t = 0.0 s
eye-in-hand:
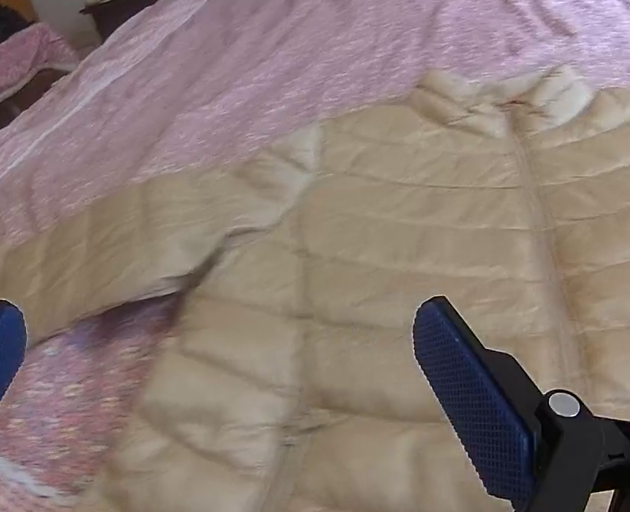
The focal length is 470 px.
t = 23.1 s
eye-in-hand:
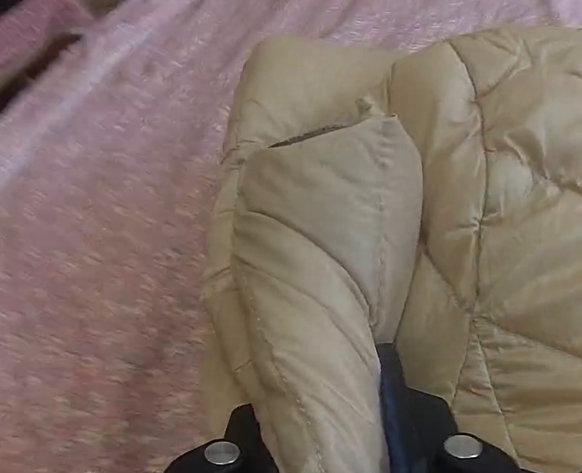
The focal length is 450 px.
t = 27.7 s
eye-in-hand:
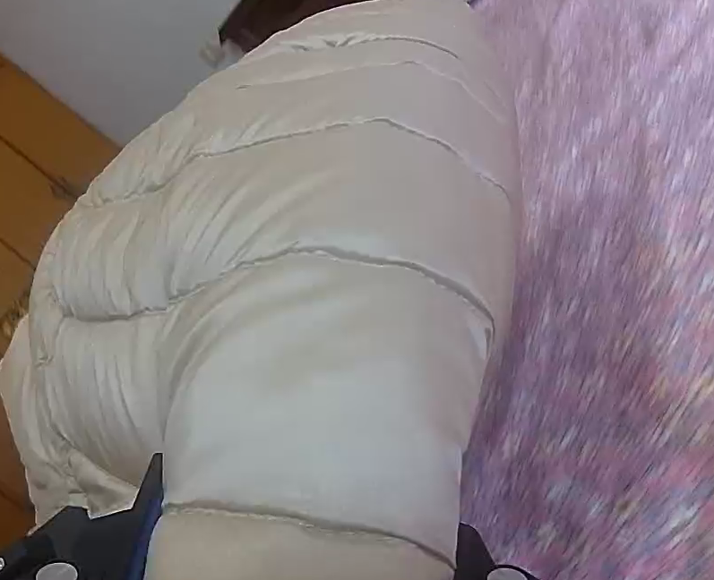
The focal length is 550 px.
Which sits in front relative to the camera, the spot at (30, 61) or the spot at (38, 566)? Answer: the spot at (38, 566)
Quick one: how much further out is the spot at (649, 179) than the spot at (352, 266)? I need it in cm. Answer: about 12.0 centimeters
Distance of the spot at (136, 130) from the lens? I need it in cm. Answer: about 241.1 centimeters
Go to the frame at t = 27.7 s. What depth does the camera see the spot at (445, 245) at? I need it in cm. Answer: about 11.7 centimeters
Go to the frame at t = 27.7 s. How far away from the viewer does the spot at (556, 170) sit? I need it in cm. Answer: about 30.5 centimeters
